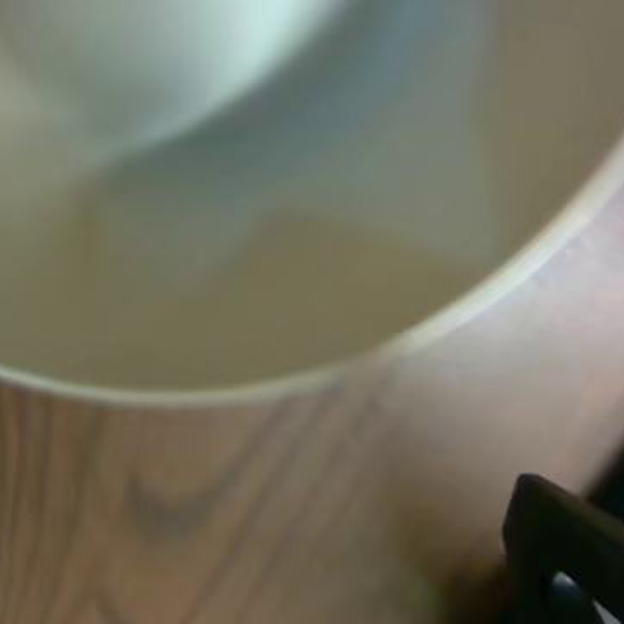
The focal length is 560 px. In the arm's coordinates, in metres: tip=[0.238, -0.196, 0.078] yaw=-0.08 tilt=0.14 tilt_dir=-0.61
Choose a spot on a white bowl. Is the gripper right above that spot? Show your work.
White bowl: at (162, 200)
Spot straight below the gripper: (213, 416)
Gap right in the picture ≈ -0.009 m
Gap up in the picture ≈ 0.027 m
Picture right, in the arm's axes = (cos(yaw), sin(yaw)) = (cos(-0.08), sin(-0.08)) = (0.997, -0.080)
Picture up, in the arm's axes = (-sin(yaw), cos(yaw)) = (0.080, 0.997)
Move = gap right × picture right + gap up × picture up = -0.009 × (0.997, -0.080) + 0.027 × (0.080, 0.997) = (-0.007, 0.028) m
New position = tip + move = (0.238, -0.196) + (-0.007, 0.028) = (0.231, -0.168) m
Distance to move = √((-0.007)² + 0.028²) = 0.029 m
Lined up (within 0.02 m)? 0.029 ≥ 0.02, so no
